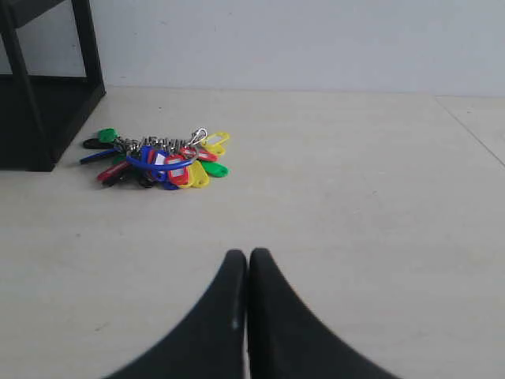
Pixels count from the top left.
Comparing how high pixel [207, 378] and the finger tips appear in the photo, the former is lower.
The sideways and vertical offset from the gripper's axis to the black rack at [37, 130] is 22.6 cm to the left and 3.2 cm down.
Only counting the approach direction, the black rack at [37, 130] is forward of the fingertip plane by 31.3 cm.
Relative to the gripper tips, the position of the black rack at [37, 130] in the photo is higher.
